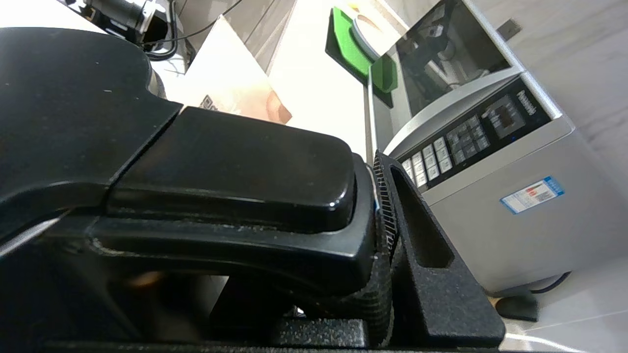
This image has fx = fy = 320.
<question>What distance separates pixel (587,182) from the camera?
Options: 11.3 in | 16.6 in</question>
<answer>16.6 in</answer>
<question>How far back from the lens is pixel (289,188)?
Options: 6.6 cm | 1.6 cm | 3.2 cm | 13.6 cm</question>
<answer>6.6 cm</answer>
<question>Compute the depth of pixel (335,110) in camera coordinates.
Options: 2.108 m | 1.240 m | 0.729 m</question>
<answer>0.729 m</answer>
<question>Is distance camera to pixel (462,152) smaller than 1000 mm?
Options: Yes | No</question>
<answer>Yes</answer>
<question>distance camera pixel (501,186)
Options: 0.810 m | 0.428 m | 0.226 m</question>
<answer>0.428 m</answer>
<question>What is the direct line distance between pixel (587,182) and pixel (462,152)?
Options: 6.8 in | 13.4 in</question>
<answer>6.8 in</answer>
